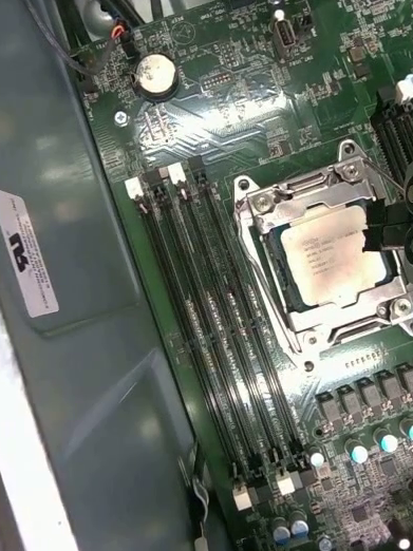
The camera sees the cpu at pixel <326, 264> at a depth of 199 mm.
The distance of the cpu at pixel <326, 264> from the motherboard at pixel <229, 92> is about 100 mm.
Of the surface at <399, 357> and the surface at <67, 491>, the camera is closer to the surface at <67, 491>.
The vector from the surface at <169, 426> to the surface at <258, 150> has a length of 138 mm.
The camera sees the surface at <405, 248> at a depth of 115 mm.
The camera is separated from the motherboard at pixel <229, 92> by 209 mm.
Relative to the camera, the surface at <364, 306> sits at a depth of 200 mm.
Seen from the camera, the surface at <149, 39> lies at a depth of 210 mm.
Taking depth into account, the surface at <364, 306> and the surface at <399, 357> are 33 mm apart.
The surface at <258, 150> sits 208 mm from the camera.
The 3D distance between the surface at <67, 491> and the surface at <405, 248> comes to 102 mm.
